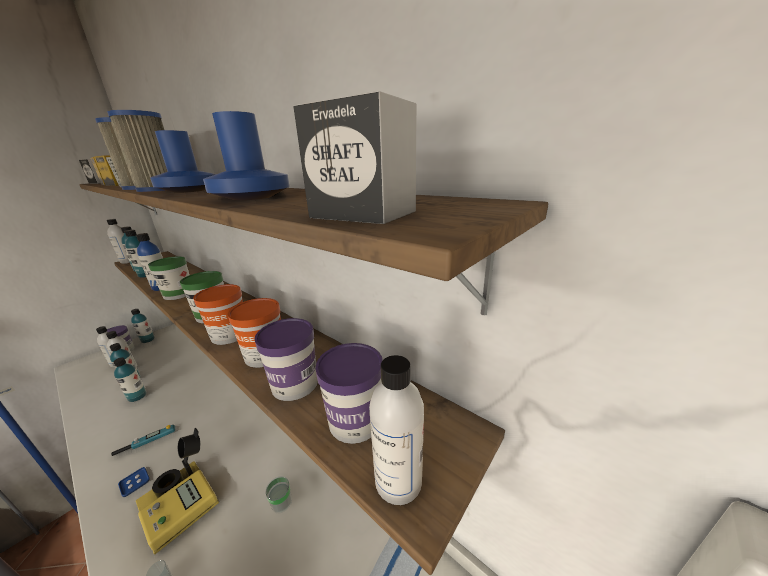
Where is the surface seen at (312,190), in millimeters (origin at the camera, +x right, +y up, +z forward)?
(-70, 95, 282)

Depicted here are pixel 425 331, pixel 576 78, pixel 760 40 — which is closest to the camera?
pixel 760 40

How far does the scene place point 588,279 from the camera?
0.343m

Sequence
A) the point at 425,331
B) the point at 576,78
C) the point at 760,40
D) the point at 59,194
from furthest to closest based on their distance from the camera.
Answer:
the point at 59,194 > the point at 425,331 > the point at 576,78 > the point at 760,40

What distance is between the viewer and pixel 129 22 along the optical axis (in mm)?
947

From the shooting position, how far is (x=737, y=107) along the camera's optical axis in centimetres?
23.4

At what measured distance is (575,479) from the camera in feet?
1.451

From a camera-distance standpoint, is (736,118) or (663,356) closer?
(736,118)

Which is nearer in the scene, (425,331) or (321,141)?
(321,141)

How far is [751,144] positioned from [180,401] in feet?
5.414

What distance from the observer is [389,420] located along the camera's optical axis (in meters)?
0.331

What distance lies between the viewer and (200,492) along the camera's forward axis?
0.836 metres

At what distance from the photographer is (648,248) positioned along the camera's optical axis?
0.298 m

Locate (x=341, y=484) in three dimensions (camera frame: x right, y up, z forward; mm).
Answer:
(-63, -293, 430)

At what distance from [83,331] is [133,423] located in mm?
789

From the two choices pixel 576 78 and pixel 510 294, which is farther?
pixel 510 294

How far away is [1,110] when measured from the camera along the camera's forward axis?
1183 millimetres

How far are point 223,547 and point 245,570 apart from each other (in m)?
0.092

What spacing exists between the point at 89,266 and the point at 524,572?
213.7cm

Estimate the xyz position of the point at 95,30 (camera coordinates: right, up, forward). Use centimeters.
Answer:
(-119.3, 106.5, 119.2)

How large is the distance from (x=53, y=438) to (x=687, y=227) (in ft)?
8.425

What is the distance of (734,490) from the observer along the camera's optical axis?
31.9 centimetres

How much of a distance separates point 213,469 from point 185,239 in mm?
988
